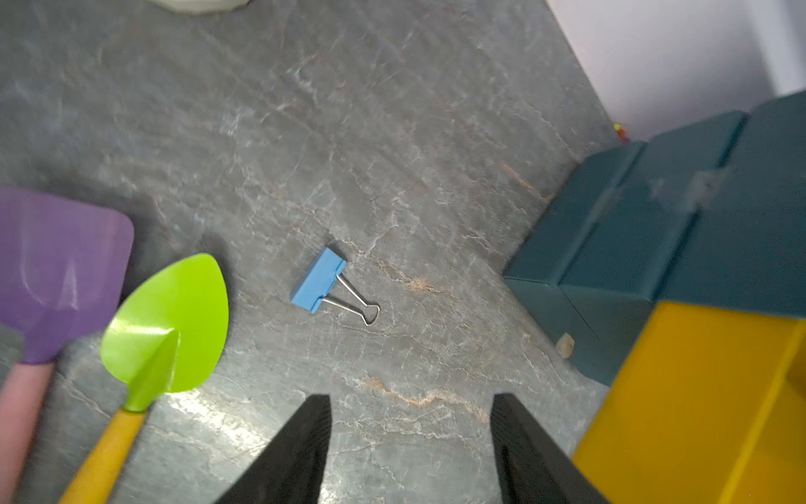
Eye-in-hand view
How far should the hand move laterally to line up with the green trowel blade?
1. right: 178 mm
2. left: 178 mm

2.

The blue binder clip, relative to the gripper: left side or right side?
1. right
2. left

2.

Quick check: fingertips to the green trowel blade, along the approach axis, how far?
1. 152 mm
2. 98 mm

2.

